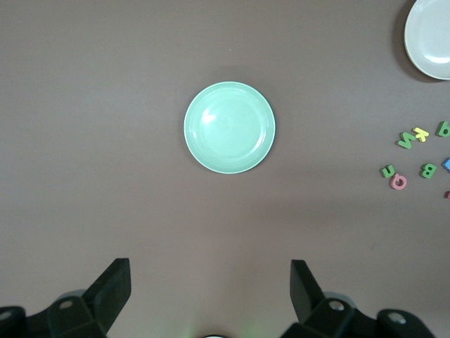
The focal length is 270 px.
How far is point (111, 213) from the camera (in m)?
0.660
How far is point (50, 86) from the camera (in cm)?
61.9
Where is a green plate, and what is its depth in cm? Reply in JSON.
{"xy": [228, 120], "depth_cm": 61.7}
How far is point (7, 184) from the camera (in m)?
0.655
